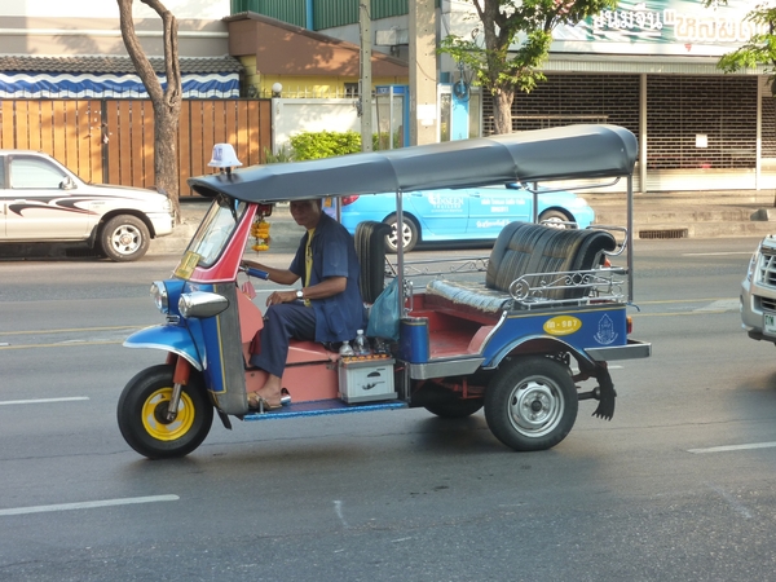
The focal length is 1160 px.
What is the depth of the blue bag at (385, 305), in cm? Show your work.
Opposite edges: (395, 277), (390, 340)
True size ≈ 38.9 cm
Apparent size = √((395 - 390)² + (340 - 277)²) = 63 px
Depth = focal length × true size / apparent size = 1160 × 38.9 / 63 = 716.3 cm
